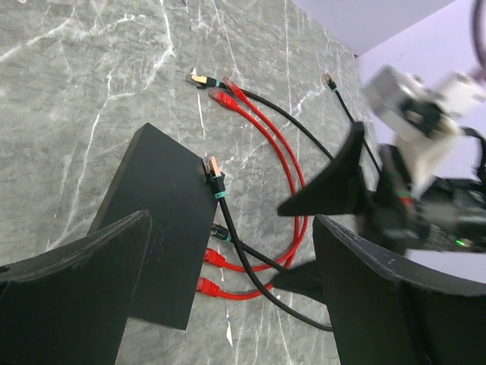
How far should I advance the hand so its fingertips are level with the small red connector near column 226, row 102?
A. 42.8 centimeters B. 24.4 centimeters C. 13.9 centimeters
B. 24.4 centimeters
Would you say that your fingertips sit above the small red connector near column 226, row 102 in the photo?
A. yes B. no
B. no
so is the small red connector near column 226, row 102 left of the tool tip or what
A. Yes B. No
A. Yes
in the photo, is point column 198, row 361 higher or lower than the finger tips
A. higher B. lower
B. lower
